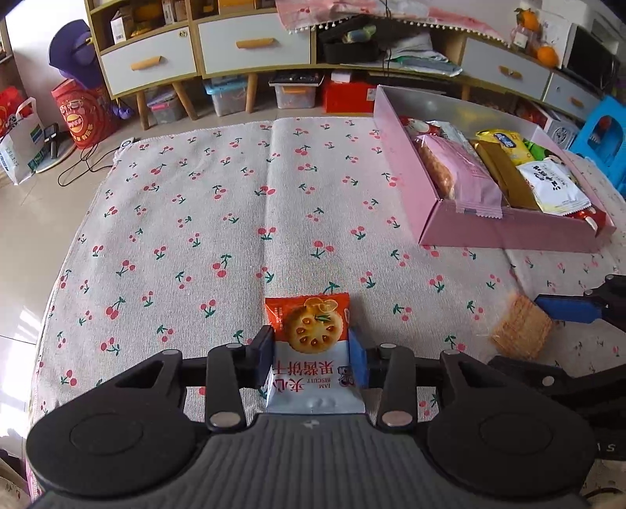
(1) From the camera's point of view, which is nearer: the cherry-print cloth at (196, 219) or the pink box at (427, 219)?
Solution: The pink box.
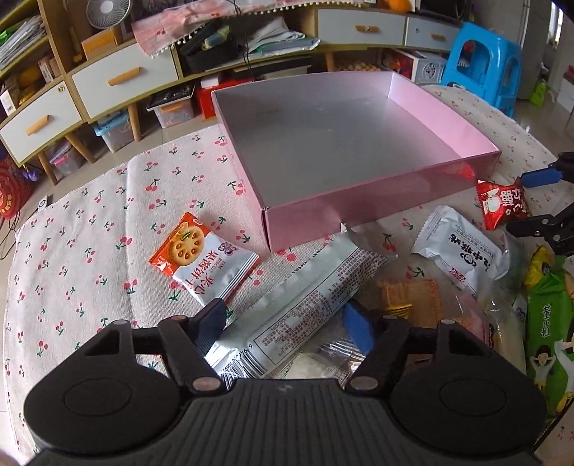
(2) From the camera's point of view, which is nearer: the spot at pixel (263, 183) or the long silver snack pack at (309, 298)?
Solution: The long silver snack pack at (309, 298).
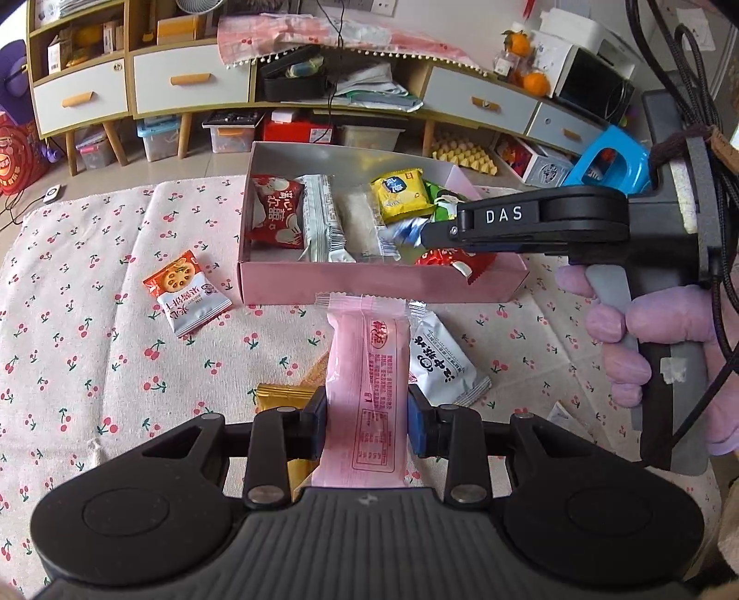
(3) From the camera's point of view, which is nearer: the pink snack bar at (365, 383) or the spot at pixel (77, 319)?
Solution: The pink snack bar at (365, 383).
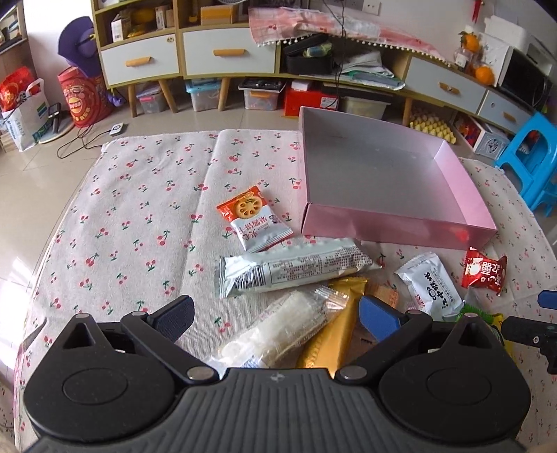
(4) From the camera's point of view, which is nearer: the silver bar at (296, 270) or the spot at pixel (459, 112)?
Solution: The silver bar at (296, 270).
